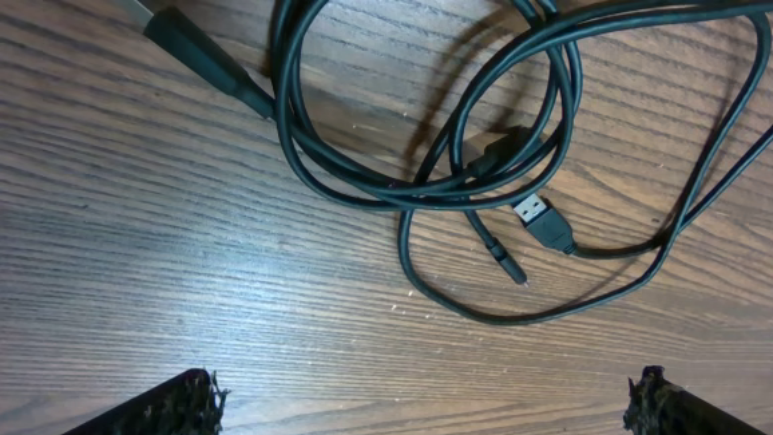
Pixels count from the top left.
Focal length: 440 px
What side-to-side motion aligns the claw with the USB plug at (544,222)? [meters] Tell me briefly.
Probably 0.054 meters to the right.
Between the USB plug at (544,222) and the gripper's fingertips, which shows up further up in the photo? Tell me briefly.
The USB plug at (544,222) is further up in the photo.
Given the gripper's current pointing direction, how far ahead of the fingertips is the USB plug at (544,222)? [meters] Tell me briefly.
Something like 0.112 meters.
